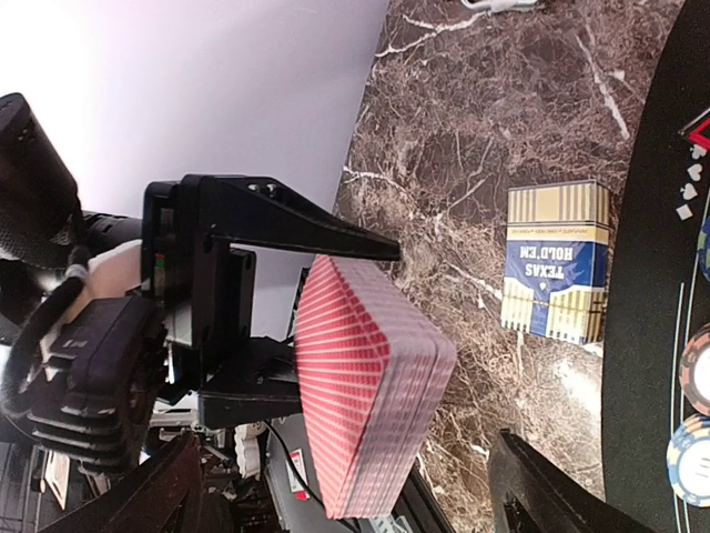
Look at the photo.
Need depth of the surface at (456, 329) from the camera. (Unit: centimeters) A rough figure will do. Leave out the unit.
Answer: 30
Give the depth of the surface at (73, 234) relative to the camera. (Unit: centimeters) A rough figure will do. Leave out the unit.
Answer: 15
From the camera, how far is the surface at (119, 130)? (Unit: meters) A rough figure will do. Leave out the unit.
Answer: 0.41
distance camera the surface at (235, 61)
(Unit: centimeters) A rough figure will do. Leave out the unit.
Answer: 42
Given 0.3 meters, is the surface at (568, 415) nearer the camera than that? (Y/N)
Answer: Y.
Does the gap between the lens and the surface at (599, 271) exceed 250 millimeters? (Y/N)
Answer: N.
